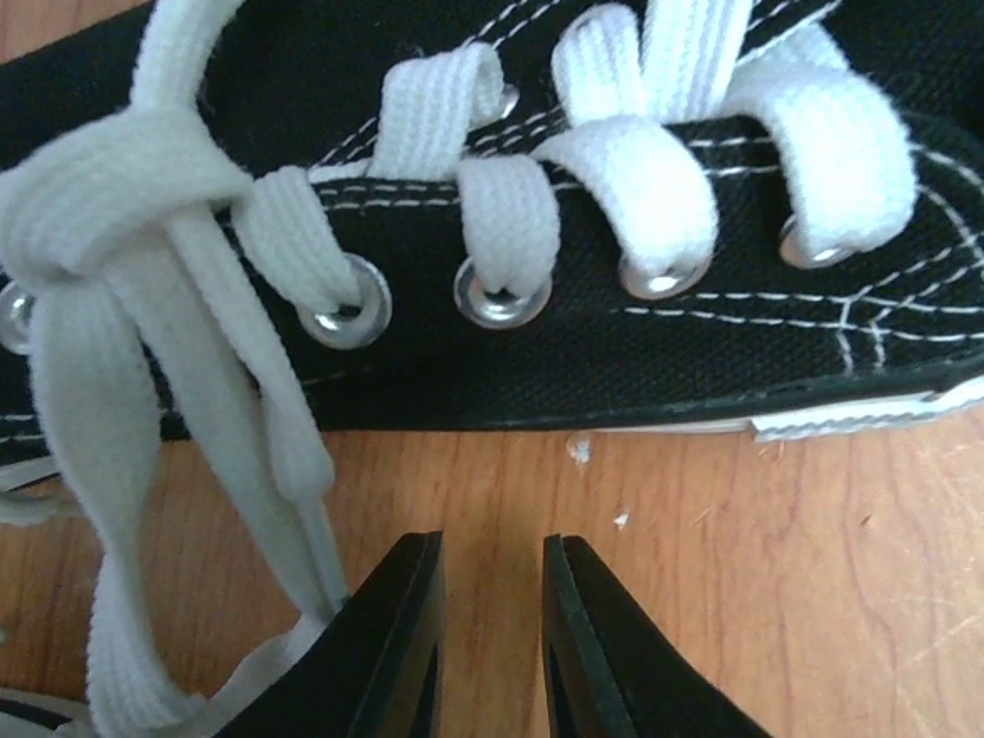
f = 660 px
> Could you estimate how far the shoe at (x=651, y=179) is from the gripper's fingertips in each direction? Please give signed x, y, z in centimetres, where the axes are x right, y down, z forward.
(1.4, -4.9, -3.6)
> Where would the metal eyelet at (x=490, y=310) be in the camera's coordinate system (x right, y down, z forward)? Give x, y, z in centimetres.
(0.0, -0.3, 6.8)
> Please report the offset of the knot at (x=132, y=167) from the fingertips as a signed x, y, z triple in centimetres along the camera axes x right, y down, z forward.
(-3.1, -4.9, -4.0)
